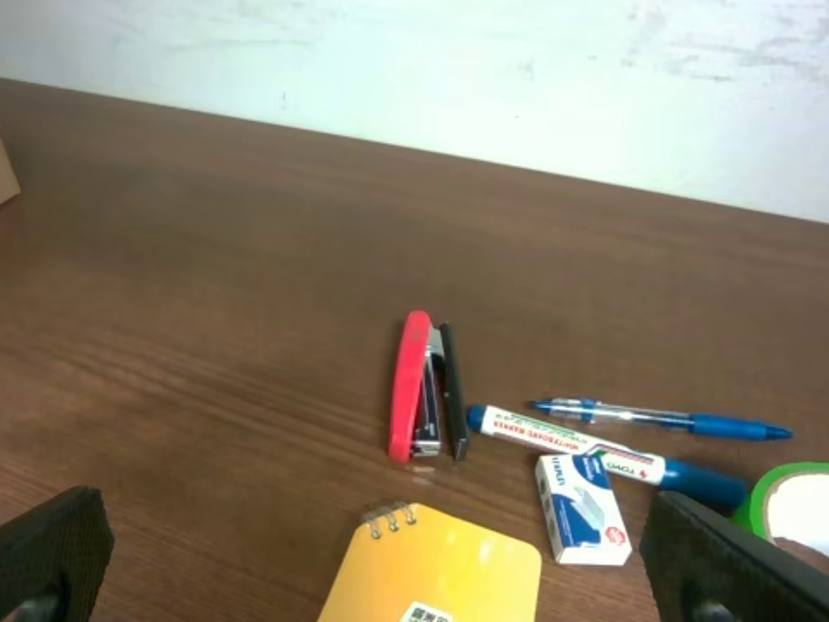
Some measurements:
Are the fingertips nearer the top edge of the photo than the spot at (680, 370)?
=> No.
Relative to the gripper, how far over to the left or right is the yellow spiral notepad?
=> Right 2.1 cm.
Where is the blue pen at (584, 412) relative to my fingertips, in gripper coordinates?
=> Right 11.6 cm, down 11.4 cm, forward 19.4 cm.
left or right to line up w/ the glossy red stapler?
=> Right.
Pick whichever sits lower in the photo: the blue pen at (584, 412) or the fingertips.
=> The fingertips.
